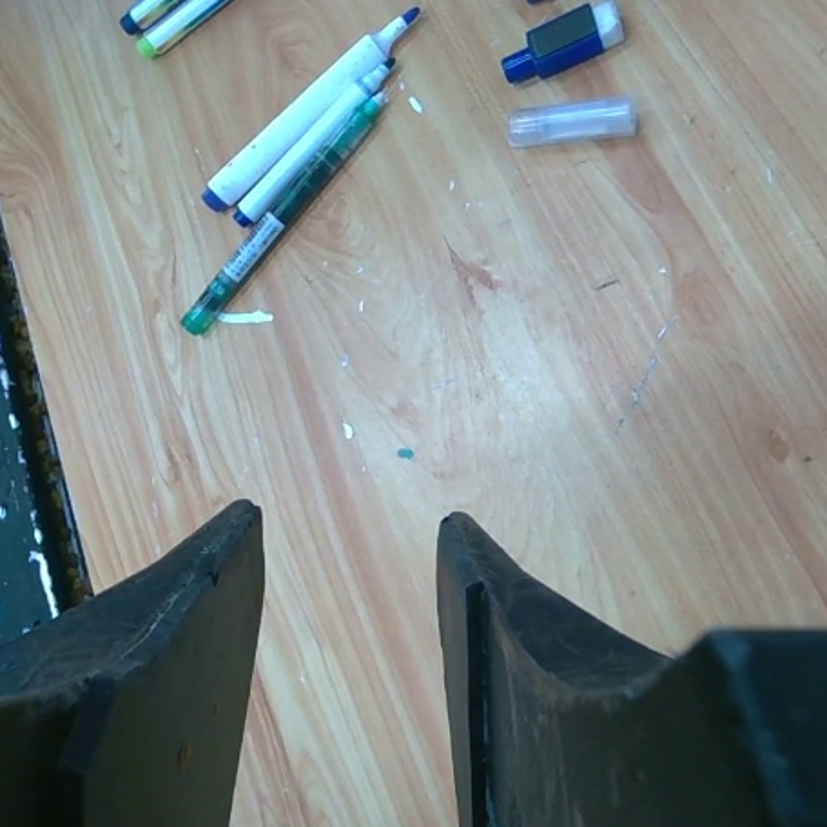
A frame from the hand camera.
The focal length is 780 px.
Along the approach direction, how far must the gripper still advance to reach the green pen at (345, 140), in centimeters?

19.5 centimeters

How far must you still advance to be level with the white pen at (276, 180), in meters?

0.190 meters

